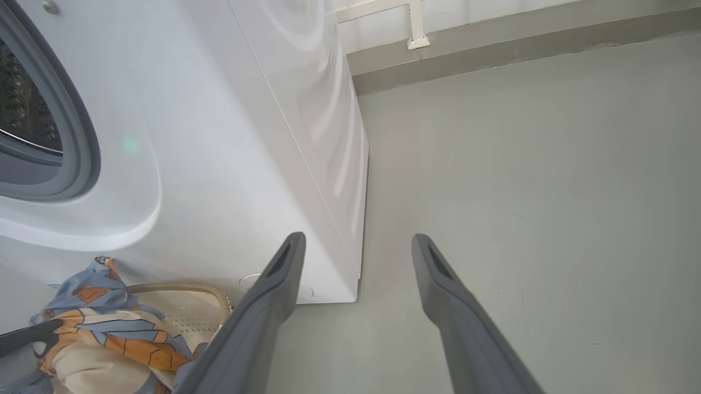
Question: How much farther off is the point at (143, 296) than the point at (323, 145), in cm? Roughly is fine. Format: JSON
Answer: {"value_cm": 7}

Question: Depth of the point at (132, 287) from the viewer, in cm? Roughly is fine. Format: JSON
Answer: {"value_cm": 40}

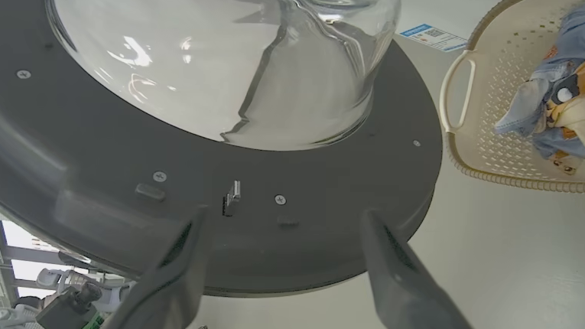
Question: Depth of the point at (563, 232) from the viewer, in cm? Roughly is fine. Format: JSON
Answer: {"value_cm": 48}

